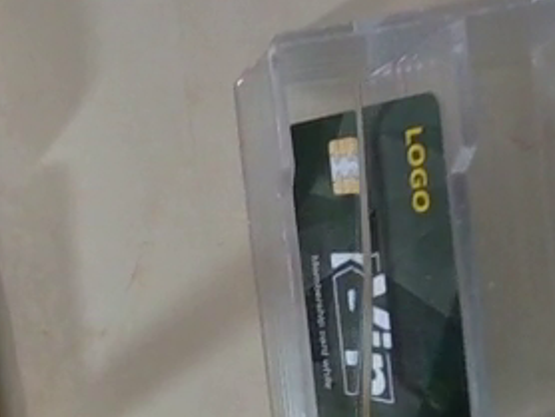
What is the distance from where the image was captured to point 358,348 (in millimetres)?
126

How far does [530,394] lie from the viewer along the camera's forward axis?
0.174 m

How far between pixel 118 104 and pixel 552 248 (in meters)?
0.107

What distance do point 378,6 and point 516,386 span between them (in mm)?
92

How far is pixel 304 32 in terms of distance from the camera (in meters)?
0.182

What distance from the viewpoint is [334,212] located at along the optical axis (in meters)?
0.126

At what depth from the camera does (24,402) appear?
0.661 feet

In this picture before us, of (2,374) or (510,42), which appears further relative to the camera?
(2,374)

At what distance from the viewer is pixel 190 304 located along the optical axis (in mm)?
191

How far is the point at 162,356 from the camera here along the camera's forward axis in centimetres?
19.3

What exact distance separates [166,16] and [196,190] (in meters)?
0.041

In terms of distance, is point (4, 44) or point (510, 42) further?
point (4, 44)

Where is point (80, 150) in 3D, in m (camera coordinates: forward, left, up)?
(0.196, 0.047, 0.014)

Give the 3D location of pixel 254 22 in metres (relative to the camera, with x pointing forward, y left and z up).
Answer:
(0.186, 0.005, 0.043)

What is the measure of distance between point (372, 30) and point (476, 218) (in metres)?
0.049

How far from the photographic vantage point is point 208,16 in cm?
18.8
